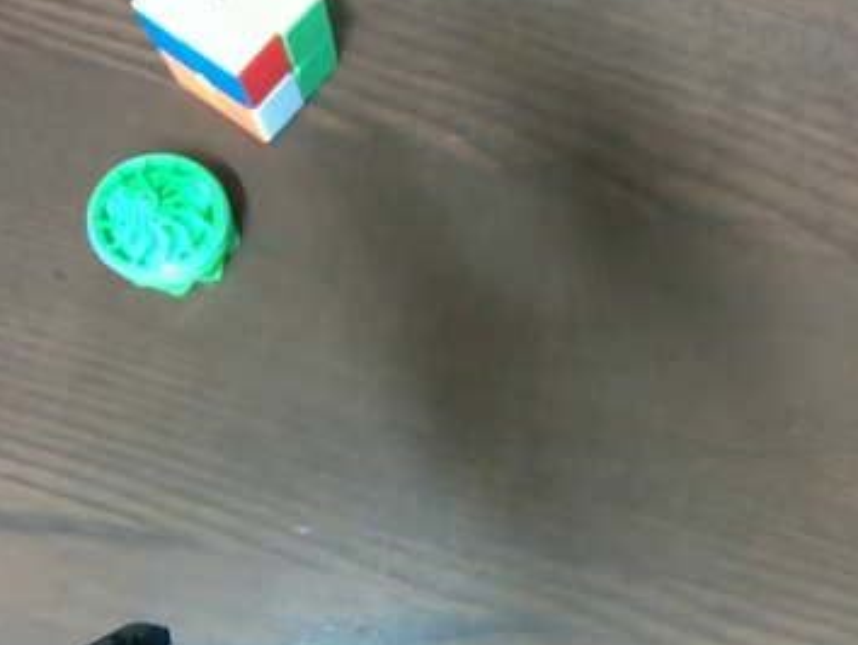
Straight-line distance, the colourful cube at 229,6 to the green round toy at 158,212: 8.1 cm.
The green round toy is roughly 5.4 cm across.
